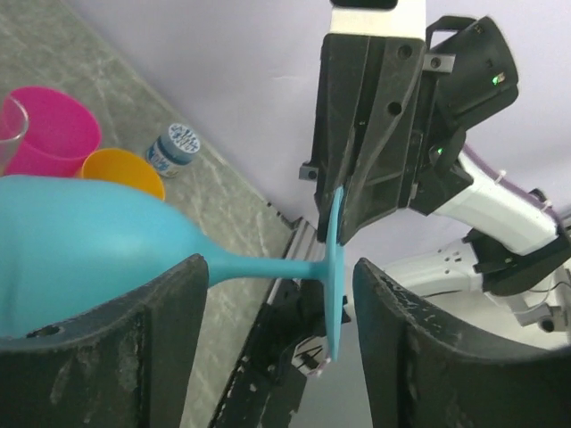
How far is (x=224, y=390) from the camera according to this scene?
52.5 centimetres

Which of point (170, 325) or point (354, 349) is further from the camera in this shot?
point (354, 349)

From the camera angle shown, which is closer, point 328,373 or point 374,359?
point 374,359

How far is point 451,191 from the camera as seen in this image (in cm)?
34.9

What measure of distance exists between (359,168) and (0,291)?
0.163 meters

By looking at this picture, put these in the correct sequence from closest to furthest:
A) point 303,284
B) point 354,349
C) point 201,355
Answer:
point 201,355 < point 303,284 < point 354,349

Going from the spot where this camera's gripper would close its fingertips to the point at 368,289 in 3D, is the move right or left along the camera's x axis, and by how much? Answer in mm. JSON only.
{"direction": "right", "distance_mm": 28}

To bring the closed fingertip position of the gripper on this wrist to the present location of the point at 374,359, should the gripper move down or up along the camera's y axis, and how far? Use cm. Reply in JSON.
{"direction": "down", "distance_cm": 2.3}

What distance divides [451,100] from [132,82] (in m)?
0.611

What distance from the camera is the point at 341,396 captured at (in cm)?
66.6

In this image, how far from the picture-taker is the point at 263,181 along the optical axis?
84.4 centimetres

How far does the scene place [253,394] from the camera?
0.550m

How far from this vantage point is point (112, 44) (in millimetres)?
767

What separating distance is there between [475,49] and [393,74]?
11.0 cm

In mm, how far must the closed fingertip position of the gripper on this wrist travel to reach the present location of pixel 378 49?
136

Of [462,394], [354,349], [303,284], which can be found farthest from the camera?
[354,349]

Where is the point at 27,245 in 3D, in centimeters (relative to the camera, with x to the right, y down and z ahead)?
(-9.8, 1.2, 14.7)

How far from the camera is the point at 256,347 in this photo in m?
0.591

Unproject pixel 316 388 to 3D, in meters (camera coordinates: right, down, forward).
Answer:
(0.052, 0.291, 0.636)

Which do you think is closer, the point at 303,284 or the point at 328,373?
the point at 303,284

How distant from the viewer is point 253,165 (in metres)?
0.829

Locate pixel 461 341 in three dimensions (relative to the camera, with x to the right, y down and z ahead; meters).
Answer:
(0.032, 0.023, 0.069)

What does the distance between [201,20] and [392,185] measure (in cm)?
60.9

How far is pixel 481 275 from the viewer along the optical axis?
496mm

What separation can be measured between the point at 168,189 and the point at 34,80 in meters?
0.245

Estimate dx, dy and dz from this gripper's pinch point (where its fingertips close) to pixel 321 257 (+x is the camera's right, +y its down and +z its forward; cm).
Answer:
(8.2, 7.6, 68.8)

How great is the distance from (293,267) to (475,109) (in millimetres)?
215
